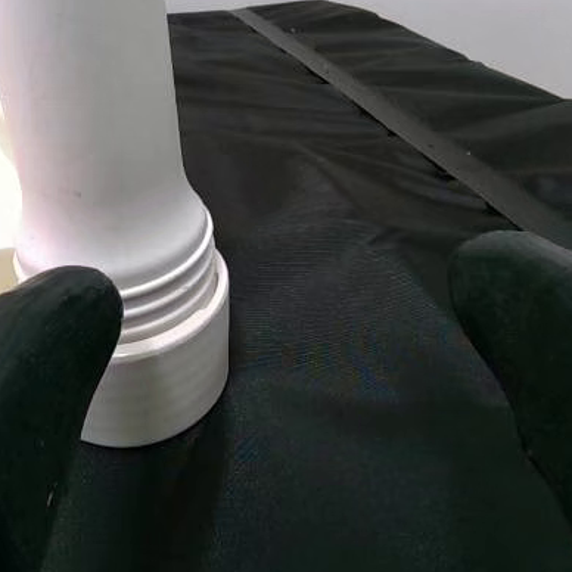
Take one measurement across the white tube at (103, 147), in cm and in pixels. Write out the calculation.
Physical size ≈ 3.3 cm
Endpoints: (16, 164), (177, 133)
Size in the image = √((177 − 16)² + (164 − 133)²) = 164 px
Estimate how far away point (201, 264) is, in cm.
13.5
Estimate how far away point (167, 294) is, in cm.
12.9
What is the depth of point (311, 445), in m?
0.151
